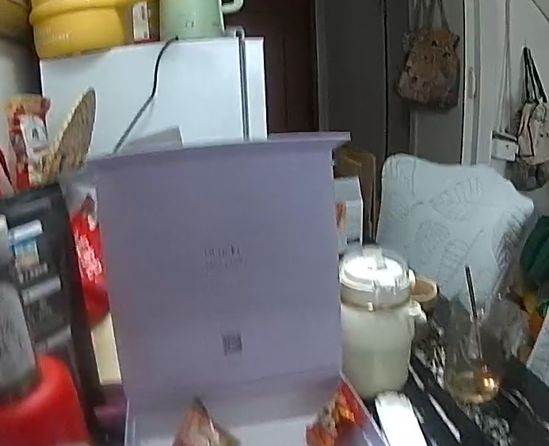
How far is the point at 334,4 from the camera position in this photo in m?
3.697

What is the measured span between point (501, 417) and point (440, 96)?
2029mm

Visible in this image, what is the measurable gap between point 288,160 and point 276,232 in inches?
2.74

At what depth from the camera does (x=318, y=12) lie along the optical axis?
387.0cm

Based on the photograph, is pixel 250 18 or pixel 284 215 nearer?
pixel 284 215

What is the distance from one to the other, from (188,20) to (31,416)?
978mm

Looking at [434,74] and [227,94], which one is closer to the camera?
[227,94]

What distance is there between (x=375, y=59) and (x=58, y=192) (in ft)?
10.714

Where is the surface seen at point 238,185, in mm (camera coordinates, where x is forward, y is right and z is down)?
(450, -33, -35)

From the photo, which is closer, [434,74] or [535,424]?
[535,424]

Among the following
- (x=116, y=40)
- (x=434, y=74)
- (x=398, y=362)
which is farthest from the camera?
(x=434, y=74)

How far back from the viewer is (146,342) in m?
0.438

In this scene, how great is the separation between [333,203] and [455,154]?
78.02 inches

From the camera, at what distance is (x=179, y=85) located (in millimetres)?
1067

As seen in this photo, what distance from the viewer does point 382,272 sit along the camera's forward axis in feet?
1.609

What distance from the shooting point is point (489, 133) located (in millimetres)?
2014

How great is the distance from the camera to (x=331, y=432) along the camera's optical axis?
1.375 feet

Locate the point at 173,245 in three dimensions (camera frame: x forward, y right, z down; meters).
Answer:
(0.440, -0.093, 0.020)

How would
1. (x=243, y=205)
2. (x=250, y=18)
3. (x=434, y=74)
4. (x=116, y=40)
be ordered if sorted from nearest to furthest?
(x=243, y=205)
(x=116, y=40)
(x=434, y=74)
(x=250, y=18)

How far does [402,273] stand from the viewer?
1.649 feet

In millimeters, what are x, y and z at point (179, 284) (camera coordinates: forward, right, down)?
(443, -88, 56)

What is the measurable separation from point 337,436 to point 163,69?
891 mm

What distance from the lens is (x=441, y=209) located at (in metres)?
0.910
